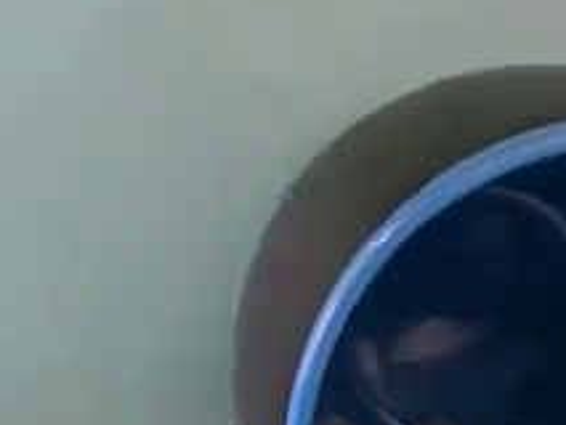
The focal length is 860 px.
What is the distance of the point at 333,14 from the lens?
0.659 feet

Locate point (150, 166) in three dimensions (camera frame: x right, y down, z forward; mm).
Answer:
(-31, -10, 202)

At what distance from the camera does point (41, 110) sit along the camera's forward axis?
0.200m

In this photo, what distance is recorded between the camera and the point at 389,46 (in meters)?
0.202

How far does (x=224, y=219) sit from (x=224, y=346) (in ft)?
0.100

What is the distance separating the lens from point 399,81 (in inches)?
7.98

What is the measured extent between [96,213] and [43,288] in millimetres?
22

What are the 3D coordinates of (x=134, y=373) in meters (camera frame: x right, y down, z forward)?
(-0.036, 0.039, 0.206)

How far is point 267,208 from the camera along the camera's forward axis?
204 millimetres

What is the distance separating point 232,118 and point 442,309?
0.065 meters

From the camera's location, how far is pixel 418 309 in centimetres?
18.8

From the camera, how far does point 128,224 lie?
0.203m

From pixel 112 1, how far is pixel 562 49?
0.339 ft

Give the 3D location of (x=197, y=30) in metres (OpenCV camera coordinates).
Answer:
(-0.019, -0.041, 0.200)

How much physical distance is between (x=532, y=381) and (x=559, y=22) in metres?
0.083

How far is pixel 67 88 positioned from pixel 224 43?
0.037 metres

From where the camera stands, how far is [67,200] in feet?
0.663

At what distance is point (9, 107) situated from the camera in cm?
20.0
